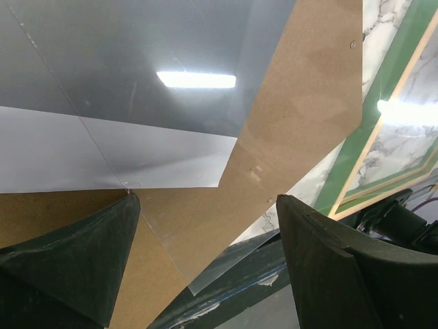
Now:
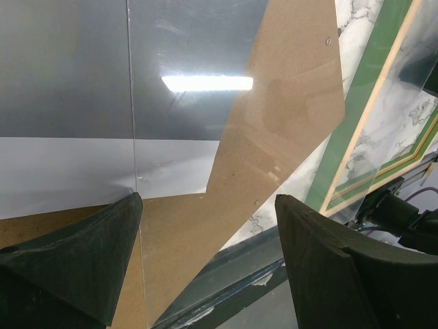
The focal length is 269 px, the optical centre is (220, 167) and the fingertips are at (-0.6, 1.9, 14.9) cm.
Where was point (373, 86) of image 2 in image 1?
[391, 92]
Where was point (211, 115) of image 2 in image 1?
[231, 111]
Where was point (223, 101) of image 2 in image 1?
[244, 97]
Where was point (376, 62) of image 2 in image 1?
[396, 68]
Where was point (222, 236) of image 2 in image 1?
[233, 231]
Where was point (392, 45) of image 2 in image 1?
[413, 52]
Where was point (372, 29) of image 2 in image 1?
[395, 35]
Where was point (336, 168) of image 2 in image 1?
[348, 172]
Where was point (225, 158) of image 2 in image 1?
[240, 155]
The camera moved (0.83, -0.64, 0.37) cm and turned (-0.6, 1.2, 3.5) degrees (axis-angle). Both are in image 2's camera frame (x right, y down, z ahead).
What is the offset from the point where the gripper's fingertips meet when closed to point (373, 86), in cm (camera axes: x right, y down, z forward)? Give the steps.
Same point in image 1: (391, 92)
Lens distortion: small
With the camera's turn undone = (391, 92) rotated by (0.6, -1.2, -3.5) degrees = (379, 80)
Parallax in x = 379 − 373 = 6 px, too small to triangulate
Estimated depth ≈ 22.3 cm
Right of the camera ≈ 12.9 cm
Down from the camera ≈ -6.8 cm
Offset = (right, down, depth) − fingertips = (12.9, -6.8, 22.3) − (-0.6, 1.9, 14.9) = (13.5, -8.7, 7.4) cm
Would the fingertips close on that exact spot? no
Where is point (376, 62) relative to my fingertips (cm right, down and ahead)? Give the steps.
Same point in image 1: (396, 68)
Lens distortion: small
With the camera's turn undone = (396, 68) rotated by (0.6, -1.2, -3.5) degrees = (382, 56)
Parallax in x = 382 − 376 = 6 px, too small to triangulate
Estimated depth ≈ 21.7 cm
Right of the camera ≈ 12.8 cm
Down from the camera ≈ -8.6 cm
Offset = (right, down, depth) − fingertips = (12.8, -8.6, 21.7) − (-0.6, 1.9, 14.9) = (13.4, -10.5, 6.8) cm
Would the fingertips close on that exact spot? no
